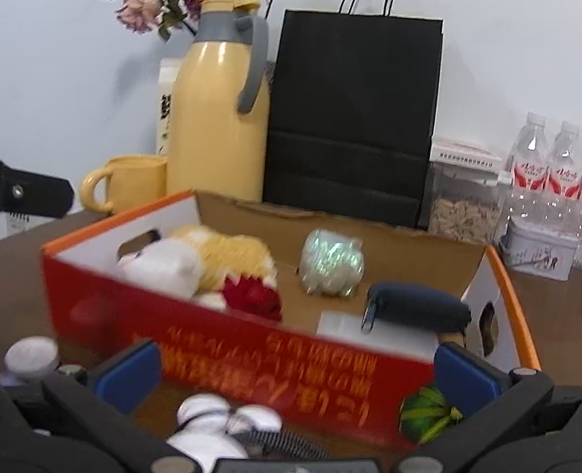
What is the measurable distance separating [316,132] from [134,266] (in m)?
0.403

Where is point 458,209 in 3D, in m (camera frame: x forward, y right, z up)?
(0.556, 0.234, 0.038)

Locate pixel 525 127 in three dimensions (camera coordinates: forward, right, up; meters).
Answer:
(0.590, 0.376, 0.178)

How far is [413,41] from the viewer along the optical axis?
0.530 metres

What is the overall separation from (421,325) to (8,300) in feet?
1.166

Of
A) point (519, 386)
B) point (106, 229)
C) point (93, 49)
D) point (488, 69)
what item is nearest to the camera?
point (519, 386)

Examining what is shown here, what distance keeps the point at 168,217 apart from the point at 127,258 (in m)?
0.109

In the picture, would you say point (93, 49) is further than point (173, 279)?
Yes

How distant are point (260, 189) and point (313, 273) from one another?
24.1cm

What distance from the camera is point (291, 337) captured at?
21.4cm

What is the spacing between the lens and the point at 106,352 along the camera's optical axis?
0.271 meters

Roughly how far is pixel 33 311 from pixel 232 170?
1.034 ft

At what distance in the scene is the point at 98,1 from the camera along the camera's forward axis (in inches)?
33.14

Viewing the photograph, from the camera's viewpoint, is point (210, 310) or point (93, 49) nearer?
point (210, 310)

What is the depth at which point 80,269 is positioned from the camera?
25.1cm

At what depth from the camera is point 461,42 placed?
60.1 cm

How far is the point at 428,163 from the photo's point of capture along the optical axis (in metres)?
0.572

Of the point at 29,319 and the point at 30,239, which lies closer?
the point at 29,319

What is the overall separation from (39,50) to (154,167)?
0.771 metres

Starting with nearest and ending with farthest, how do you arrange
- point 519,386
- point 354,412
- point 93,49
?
point 519,386, point 354,412, point 93,49

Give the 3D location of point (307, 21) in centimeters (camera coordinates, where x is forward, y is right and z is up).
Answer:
(59.2, 2.4, 33.2)

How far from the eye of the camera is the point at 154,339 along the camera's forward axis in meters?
0.247

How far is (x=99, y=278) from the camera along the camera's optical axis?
0.246 meters
